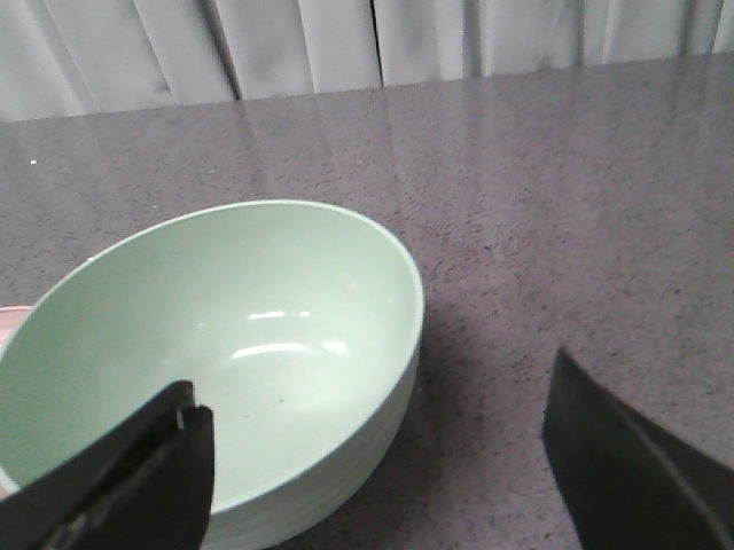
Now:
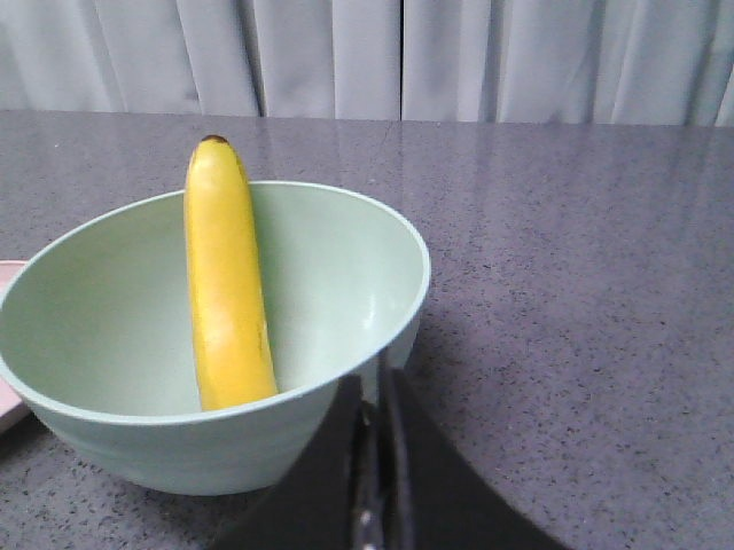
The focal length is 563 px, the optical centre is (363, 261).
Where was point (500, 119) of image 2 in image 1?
[486, 73]
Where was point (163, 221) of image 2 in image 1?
[147, 259]
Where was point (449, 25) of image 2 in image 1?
out of view
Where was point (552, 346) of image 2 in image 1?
[564, 333]
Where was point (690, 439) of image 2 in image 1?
[716, 422]
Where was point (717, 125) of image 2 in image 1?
[715, 52]
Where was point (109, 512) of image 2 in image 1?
out of view
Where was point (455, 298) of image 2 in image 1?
[459, 289]
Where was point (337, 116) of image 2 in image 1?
[316, 90]
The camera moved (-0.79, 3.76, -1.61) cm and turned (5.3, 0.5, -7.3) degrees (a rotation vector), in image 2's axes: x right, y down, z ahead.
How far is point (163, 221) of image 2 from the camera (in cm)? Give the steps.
Match in image 1: (147, 259)
Lens distortion: small
Corrected for the turn = (147, 259) rotated by (-5.3, -0.5, 7.3) degrees = (140, 283)
Shift in y = 283 - 221 = 62 px
Pixels from centre = 283 - 261 = 22 px
Depth = (focal length · move down - pixels from centre · move ahead) / shift = (563 · 3.76 - 22 · (-1.61)) / 62 = (2116.88 - (-35.42)) / 62 = 2152.3 / 62 = 34.7 cm
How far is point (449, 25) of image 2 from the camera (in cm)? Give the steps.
Match in image 1: out of view, so can't triangulate
Estimated depth ≈ 68.0 cm
